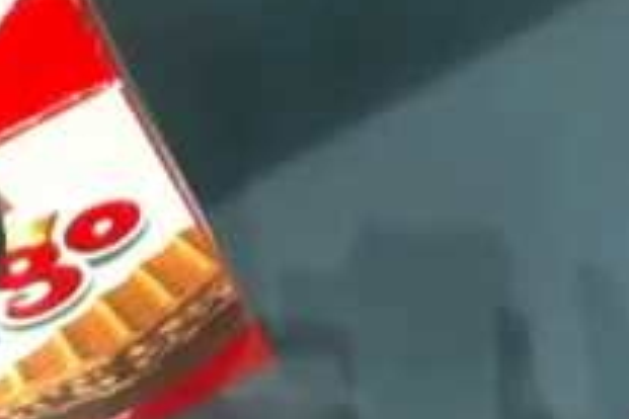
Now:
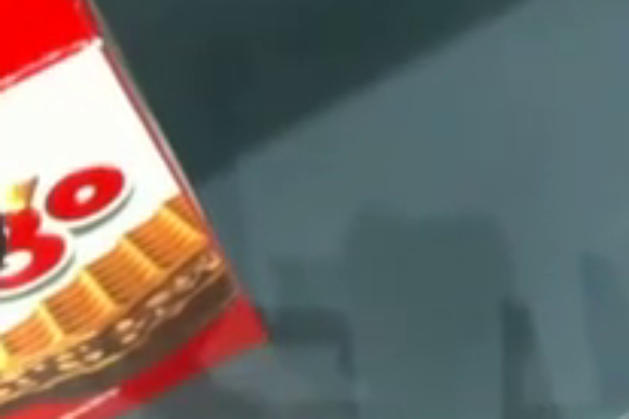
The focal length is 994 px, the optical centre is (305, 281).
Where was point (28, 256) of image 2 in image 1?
[46, 287]
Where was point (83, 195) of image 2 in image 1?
[100, 228]
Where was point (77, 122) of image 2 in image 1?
[96, 160]
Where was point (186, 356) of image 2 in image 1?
[197, 381]
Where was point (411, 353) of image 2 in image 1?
[419, 376]
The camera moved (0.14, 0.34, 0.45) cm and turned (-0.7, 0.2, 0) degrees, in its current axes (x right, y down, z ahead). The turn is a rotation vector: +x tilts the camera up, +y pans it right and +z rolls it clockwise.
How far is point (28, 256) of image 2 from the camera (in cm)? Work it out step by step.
In image 1: (46, 287)
Lens distortion: small
Corrected for the turn = (46, 287) rotated by (0.7, -0.2, 0) degrees = (42, 275)
Disparity in y = 275 − 256 = 19 px
Pixels from centre = 275 − 281 = -6 px
Depth = (focal length × move down − pixels from centre × move ahead) ÷ disparity = (994 × 0.34 − (-6) × 0.45) ÷ 19 = (337.96 − (-2.7)) ÷ 19 = 340.66 ÷ 19 = 17.9 cm
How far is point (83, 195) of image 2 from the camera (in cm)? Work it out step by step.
In image 1: (100, 228)
Lens distortion: small
Corrected for the turn = (100, 228) rotated by (0.7, -0.2, 0) degrees = (96, 216)
Disparity in y = 216 − 195 = 21 px
Pixels from centre = 216 − 281 = -65 px
Depth = (focal length × move down − pixels from centre × move ahead) ÷ disparity = (994 × 0.34 − (-65) × 0.45) ÷ 21 = (337.96 − (-29.25)) ÷ 21 = 367.21 ÷ 21 = 17.5 cm
